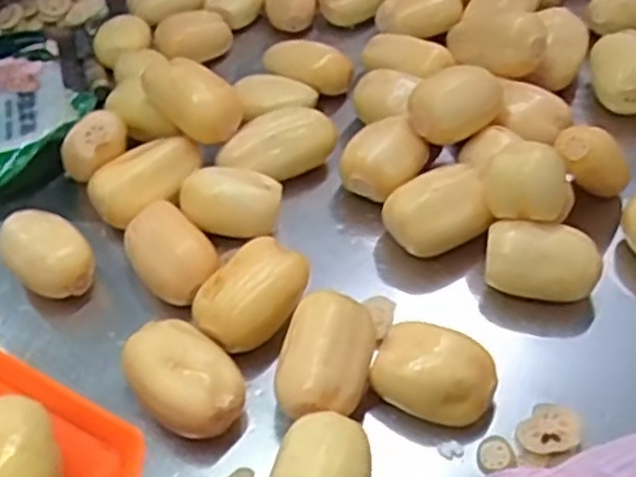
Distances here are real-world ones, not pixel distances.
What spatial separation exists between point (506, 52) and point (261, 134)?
0.932 ft

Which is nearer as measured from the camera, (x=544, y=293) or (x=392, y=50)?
(x=544, y=293)

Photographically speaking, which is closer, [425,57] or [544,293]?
[544,293]

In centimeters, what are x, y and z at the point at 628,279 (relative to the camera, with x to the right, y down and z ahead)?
(29.9, 4.0, 73.6)

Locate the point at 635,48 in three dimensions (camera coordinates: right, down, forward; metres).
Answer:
(0.353, -0.211, 0.853)

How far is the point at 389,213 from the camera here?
731 mm

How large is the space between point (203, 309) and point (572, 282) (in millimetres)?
337

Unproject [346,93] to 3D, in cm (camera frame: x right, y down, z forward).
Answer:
(3.3, -17.4, 90.1)

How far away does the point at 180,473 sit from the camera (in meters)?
0.611

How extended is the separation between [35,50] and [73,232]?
0.348 metres

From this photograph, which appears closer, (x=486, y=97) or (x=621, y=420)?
(x=621, y=420)

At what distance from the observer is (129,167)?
2.439ft

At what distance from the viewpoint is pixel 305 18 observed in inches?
38.85

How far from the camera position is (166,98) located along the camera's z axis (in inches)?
29.80

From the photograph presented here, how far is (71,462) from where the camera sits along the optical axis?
0.498m

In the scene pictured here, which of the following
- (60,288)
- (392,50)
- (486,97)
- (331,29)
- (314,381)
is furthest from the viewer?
(331,29)

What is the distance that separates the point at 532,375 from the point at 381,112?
0.329m

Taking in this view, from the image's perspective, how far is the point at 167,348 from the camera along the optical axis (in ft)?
2.058

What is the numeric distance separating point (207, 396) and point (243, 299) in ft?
0.285

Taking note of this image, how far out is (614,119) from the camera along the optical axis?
87.1 centimetres

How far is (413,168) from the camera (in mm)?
767

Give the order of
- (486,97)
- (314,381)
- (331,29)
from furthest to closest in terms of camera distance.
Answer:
(331,29), (486,97), (314,381)

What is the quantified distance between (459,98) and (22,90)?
1.704 feet
